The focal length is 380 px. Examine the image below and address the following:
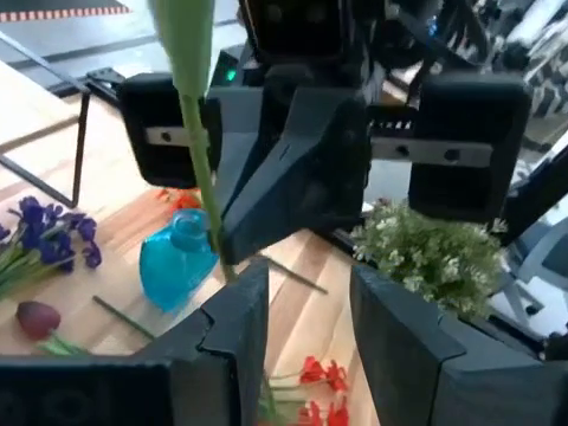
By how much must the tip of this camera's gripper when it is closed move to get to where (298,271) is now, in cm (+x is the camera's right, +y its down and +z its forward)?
(1.4, 7.2, 49.1)

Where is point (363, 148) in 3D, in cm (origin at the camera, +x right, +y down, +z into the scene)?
(3.3, -2.6, 15.8)

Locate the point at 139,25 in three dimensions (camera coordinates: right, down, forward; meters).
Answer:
(-1.089, -1.409, 2.858)

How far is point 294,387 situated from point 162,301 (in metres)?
0.19

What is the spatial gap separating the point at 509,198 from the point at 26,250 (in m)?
0.60

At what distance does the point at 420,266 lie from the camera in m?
0.47

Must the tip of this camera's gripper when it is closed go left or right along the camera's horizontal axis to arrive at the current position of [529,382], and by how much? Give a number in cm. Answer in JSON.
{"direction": "right", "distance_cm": 2.1}

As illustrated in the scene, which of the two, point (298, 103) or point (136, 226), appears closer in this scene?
point (298, 103)

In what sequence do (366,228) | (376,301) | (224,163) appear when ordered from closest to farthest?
(376,301) → (224,163) → (366,228)

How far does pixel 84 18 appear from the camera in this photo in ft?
8.47

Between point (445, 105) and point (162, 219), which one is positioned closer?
point (445, 105)

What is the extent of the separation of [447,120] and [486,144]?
0.060ft

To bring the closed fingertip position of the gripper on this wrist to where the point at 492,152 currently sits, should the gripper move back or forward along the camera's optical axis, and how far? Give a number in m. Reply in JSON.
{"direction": "forward", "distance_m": 0.044}

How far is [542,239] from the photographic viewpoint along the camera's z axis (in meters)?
1.75

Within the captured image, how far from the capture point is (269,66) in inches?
7.36

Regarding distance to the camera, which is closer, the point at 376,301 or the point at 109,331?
the point at 376,301

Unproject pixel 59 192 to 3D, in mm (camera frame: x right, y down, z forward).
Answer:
(-311, -29, 525)

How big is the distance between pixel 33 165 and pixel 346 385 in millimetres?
524

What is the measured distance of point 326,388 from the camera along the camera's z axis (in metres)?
0.46

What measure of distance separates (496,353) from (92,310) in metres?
0.45

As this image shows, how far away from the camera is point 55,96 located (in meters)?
0.44

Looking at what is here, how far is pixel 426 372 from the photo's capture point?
70 mm

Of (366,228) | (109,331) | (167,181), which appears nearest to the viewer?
(167,181)

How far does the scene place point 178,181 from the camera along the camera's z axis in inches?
8.72

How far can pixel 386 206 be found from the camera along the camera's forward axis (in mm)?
532

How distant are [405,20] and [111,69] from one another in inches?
27.95

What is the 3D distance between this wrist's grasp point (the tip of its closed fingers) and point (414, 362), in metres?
0.04
